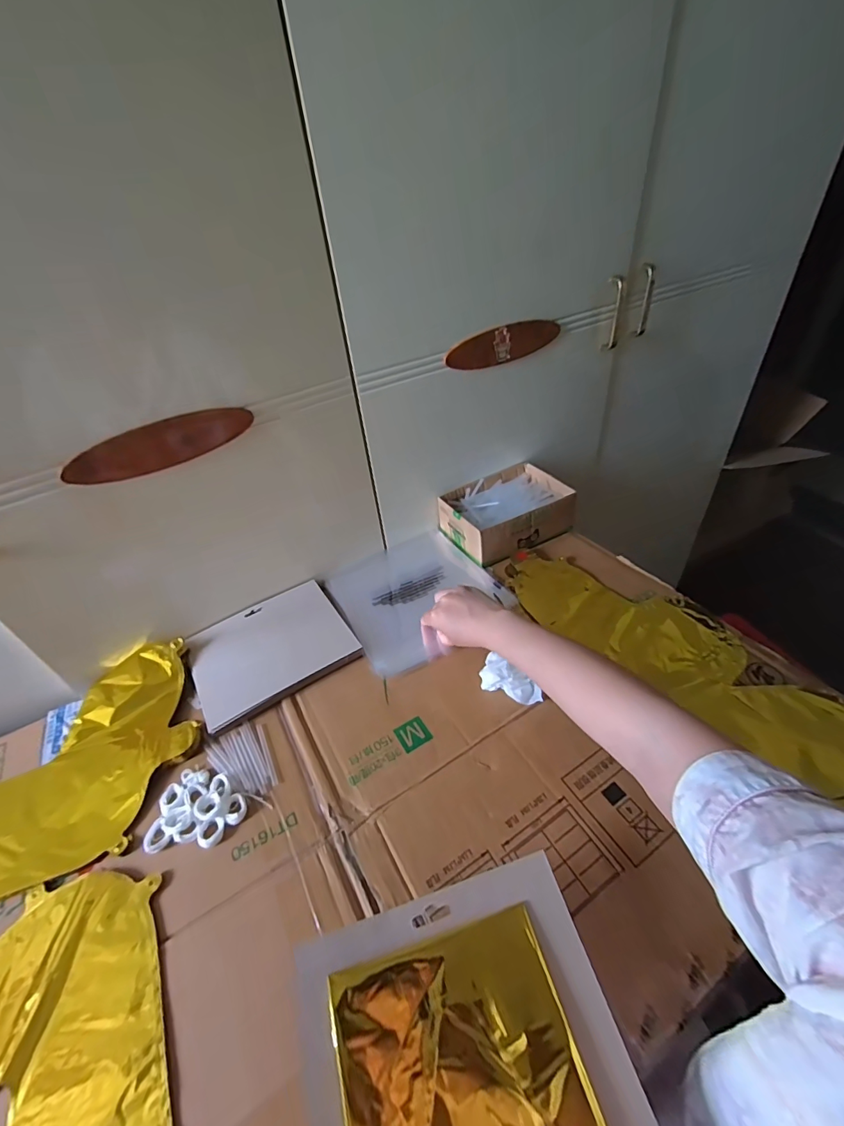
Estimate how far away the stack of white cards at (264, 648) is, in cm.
60.0
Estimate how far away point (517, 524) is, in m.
0.708
